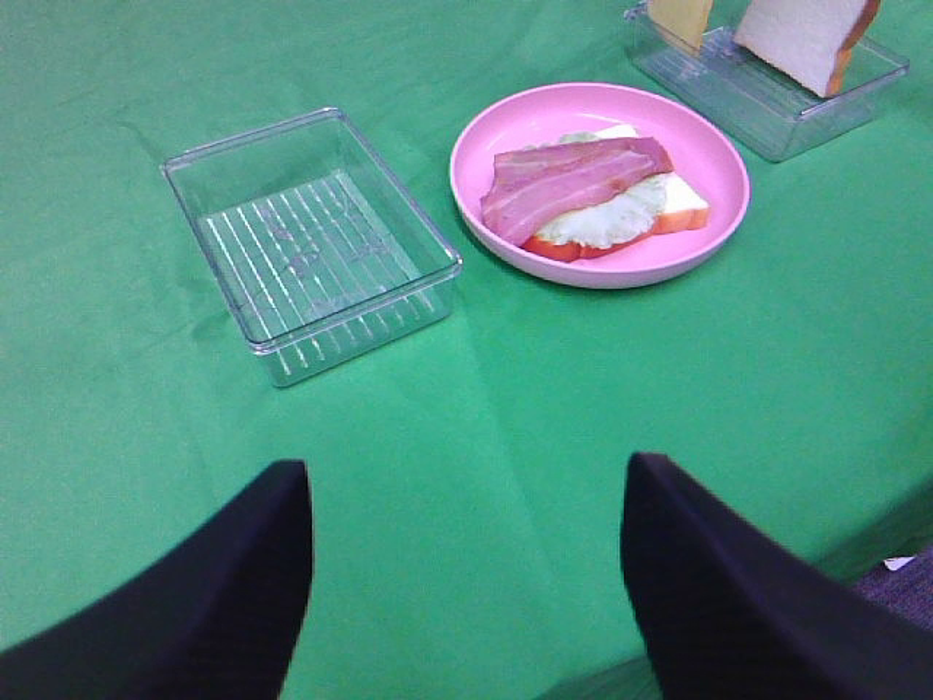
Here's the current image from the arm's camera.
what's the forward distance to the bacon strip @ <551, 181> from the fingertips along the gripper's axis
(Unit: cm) 39.5 cm.
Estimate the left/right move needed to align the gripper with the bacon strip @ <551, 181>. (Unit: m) Right 0.067 m.
